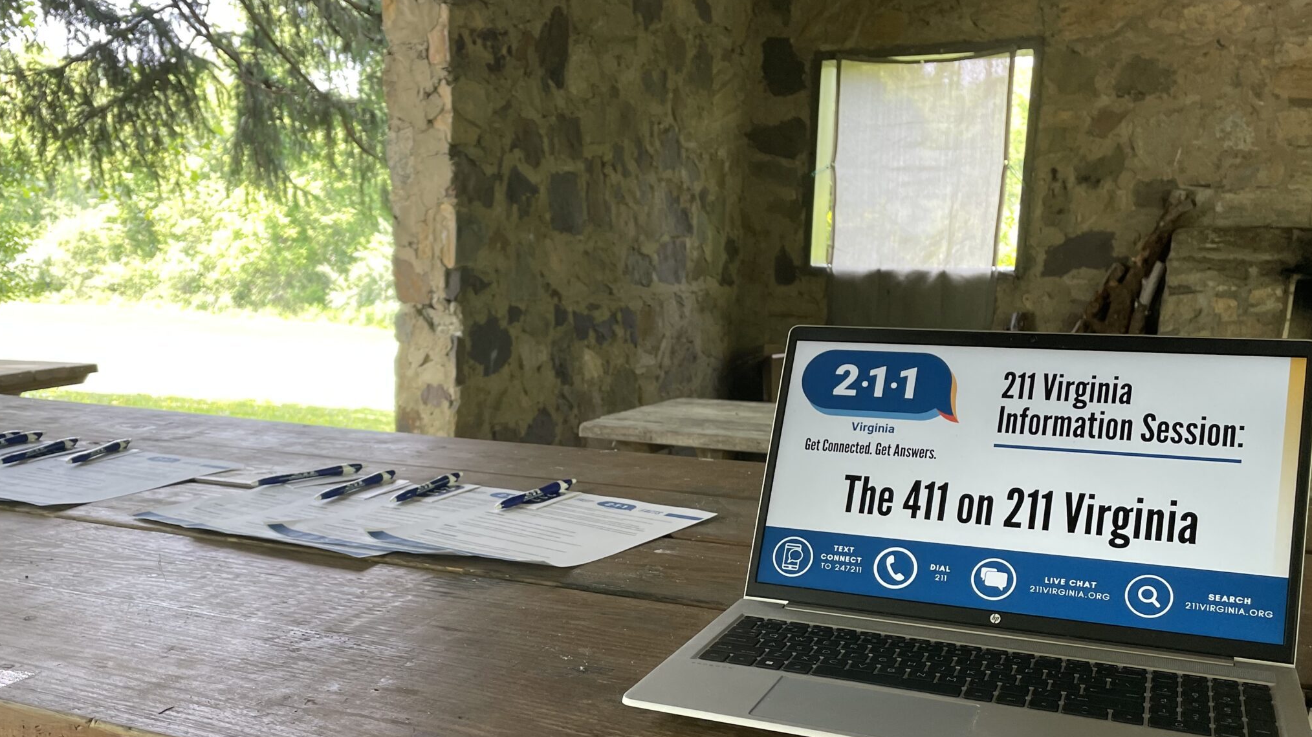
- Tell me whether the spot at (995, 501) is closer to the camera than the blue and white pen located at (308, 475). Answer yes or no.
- yes
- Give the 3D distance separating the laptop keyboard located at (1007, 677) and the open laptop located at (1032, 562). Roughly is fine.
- 0.11 m
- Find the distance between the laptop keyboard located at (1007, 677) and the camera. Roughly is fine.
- 0.92 m
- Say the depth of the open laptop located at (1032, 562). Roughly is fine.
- 1.01 m
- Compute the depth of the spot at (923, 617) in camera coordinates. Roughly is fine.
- 1.02 m
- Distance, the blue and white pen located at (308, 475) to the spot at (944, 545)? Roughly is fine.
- 0.73 m
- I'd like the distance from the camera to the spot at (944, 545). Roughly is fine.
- 1.04 m
